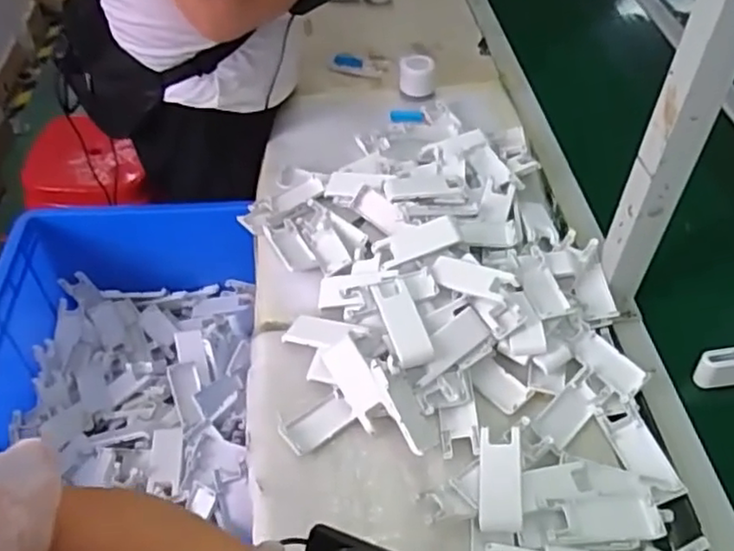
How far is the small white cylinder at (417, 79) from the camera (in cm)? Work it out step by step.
Edges: (417, 54), (417, 98)
Real size ≈ 7.2 cm
Size in the image = 98 - 54 = 44 px
Focal length ≈ 650 px
Distance from the camera = focal length * real size / size in the image = 650 * 7.2 / 44 = 106.4 cm
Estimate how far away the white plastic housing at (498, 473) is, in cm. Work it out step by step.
Edges: (511, 428), (511, 533)
Real size ≈ 9.9 cm
Size in the image = 533 - 428 = 105 px
Distance from the camera = focal length * real size / size in the image = 650 * 9.9 / 105 = 61.3 cm
